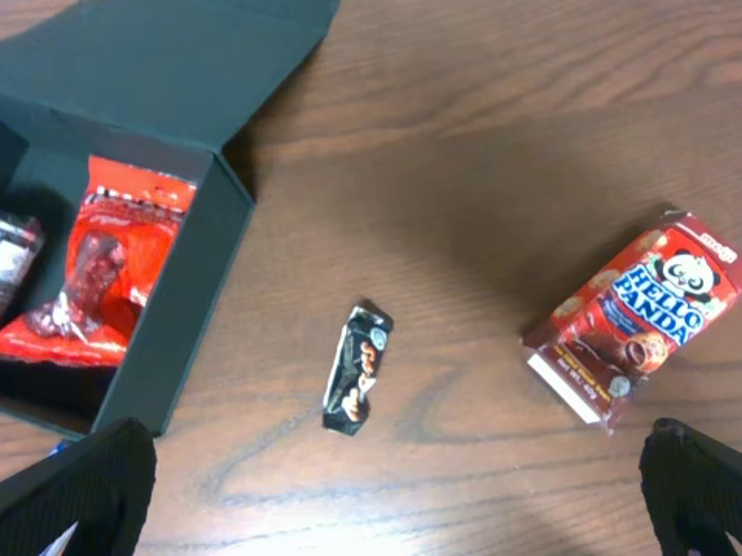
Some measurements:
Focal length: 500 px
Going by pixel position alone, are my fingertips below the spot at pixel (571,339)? Yes.
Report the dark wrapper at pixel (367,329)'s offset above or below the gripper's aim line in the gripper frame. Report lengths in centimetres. The TCP, moving up or down in the gripper frame to center on the dark wrapper at pixel (367,329), needs to go 10.2 centimetres down.
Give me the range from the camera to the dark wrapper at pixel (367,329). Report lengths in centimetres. Looks like 33.7 centimetres.
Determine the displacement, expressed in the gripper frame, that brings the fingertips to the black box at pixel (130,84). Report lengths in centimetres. 17.8 centimetres to the left, 5.0 centimetres up and 28.0 centimetres forward from the fingertips.
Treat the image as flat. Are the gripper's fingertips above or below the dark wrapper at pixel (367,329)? In the image, the gripper's fingertips are below the dark wrapper at pixel (367,329).
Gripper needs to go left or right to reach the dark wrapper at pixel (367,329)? Pretty sure it's left.
